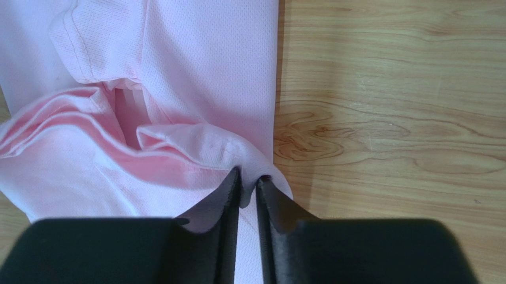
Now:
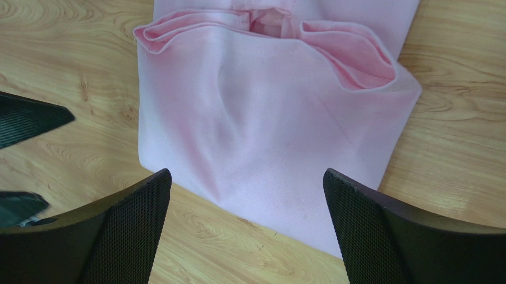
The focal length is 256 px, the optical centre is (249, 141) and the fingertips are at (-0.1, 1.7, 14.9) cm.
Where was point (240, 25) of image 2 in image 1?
[96, 105]
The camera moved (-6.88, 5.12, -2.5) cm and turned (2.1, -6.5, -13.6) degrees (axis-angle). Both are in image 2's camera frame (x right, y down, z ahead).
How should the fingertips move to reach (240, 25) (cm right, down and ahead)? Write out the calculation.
Match in image 1: (96, 105)
Lens distortion: small
Corrected for the turn = (96, 105) rotated by (-2.1, 6.5, 13.6) degrees = (144, 87)
Disparity in x = 144 - 240 = -96 px
Pixels from centre = 144 - 249 = -105 px
Depth = (focal length * move right - pixels from centre * move ahead) / disparity = (256 * (-6.88) - (-105) * (-2.5)) / (-96) = (-1761.28 - 262.5) / (-96) = -2023.78 / (-96) = 21.1 cm
Right of the camera = (x - centre x) * depth / focal length = (240 - 249) * 21.1 / 256 = -0.7 cm
Down from the camera = (y - centre y) * depth / focal length = (25 - 141) * 21.1 / 256 = -9.6 cm
From the fingertips = (right, down, depth) - fingertips = (-0.7, -9.6, 21.1) - (-0.1, 1.7, 14.9) = (-0.6, -11.3, 6.2) cm
Between the fingers? no
